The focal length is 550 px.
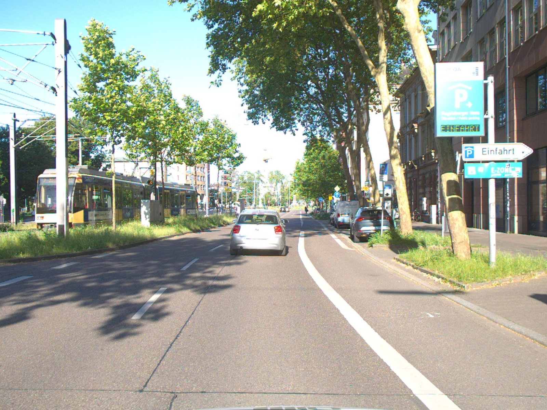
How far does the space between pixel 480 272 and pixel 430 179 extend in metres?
37.1

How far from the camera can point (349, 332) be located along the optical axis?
22.4 feet

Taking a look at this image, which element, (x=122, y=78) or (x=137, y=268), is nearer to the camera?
(x=137, y=268)

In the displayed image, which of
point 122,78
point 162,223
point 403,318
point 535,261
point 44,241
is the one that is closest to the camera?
point 403,318

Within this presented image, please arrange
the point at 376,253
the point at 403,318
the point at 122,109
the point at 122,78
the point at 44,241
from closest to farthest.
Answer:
1. the point at 403,318
2. the point at 44,241
3. the point at 376,253
4. the point at 122,109
5. the point at 122,78

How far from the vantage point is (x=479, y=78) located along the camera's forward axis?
3280 cm

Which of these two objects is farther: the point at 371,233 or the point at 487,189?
the point at 487,189

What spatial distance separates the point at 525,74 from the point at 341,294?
21.8 meters

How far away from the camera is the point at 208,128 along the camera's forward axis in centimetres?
4084

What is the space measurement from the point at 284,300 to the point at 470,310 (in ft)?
9.50

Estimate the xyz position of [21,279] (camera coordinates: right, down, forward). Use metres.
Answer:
(-5.08, 1.44, 11.09)

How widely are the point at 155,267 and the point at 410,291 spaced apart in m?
6.42

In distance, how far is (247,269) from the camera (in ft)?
44.1

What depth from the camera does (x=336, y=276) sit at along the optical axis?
12276 mm

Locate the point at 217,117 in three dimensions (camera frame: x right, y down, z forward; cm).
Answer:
(-511, -763, 5020)

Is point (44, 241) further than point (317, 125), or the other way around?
point (317, 125)

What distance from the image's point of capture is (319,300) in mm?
9114

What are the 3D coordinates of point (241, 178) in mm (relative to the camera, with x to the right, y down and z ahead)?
(-3329, -2650, 57197)

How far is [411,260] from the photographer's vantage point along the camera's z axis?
575 inches

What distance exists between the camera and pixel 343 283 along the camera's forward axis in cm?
1139

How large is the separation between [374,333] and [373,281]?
16.3 feet

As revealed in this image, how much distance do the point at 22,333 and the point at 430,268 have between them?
9278 mm

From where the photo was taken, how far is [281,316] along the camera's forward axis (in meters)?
7.59
